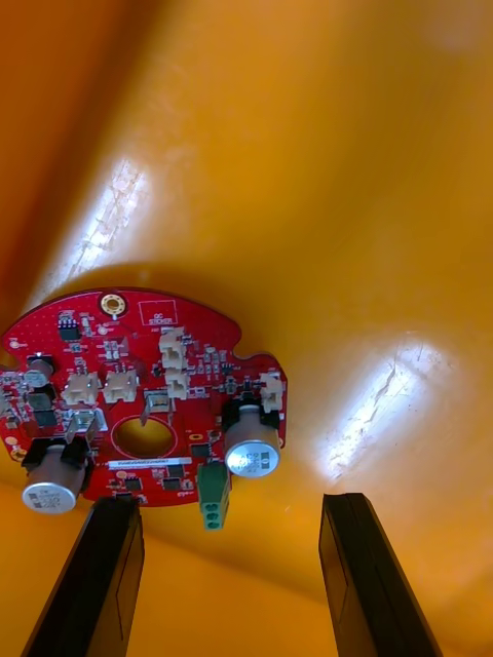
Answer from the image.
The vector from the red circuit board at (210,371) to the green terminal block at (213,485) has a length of 43mm.
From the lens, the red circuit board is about 117mm away.
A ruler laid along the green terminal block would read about 22mm.
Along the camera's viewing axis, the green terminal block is 133mm out.
